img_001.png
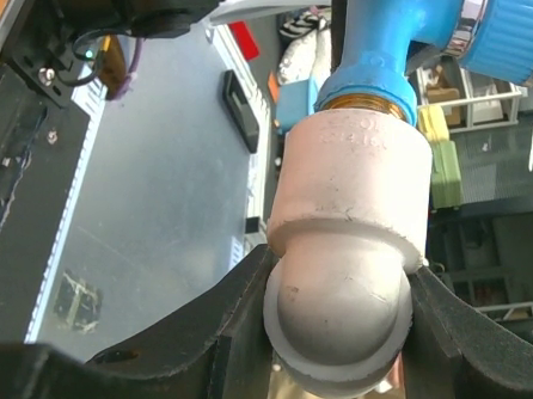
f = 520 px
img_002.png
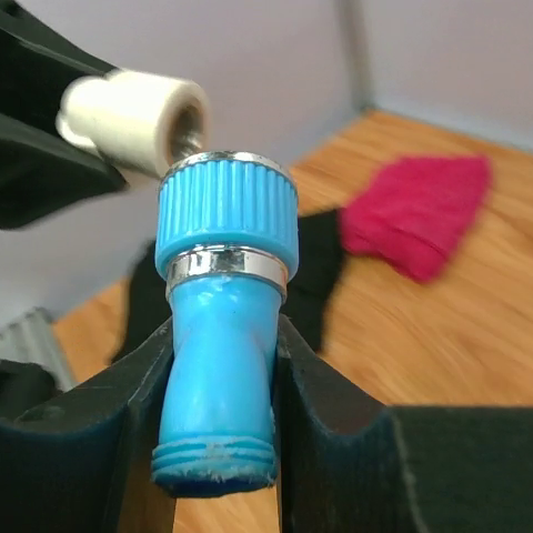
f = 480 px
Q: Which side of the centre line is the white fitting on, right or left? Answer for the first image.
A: right
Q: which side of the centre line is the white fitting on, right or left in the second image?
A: left
